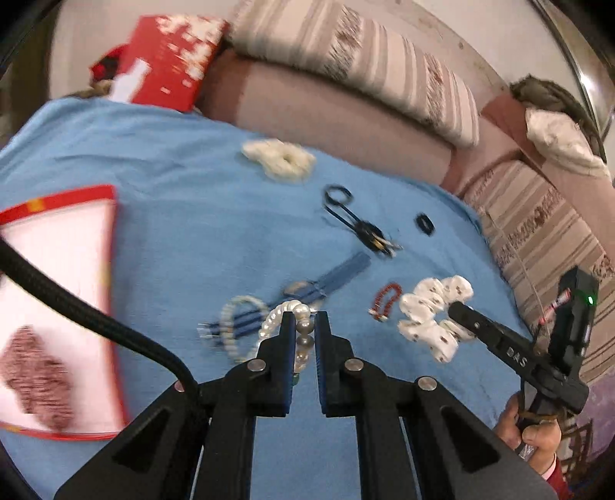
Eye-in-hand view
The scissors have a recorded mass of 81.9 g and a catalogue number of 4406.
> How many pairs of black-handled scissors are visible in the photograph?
One pair
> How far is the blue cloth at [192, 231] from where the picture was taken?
Around 25.0 cm.
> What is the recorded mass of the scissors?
The recorded mass of the scissors is 81.9 g.
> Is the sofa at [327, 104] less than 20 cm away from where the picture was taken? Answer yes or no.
no
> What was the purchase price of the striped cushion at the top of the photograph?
The photograph cannot show this.
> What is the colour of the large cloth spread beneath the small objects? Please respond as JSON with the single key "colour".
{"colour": "blue"}
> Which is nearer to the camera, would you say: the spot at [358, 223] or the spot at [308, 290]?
That would be the spot at [308, 290].
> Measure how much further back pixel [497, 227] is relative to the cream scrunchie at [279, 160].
It's 19.7 cm deeper.
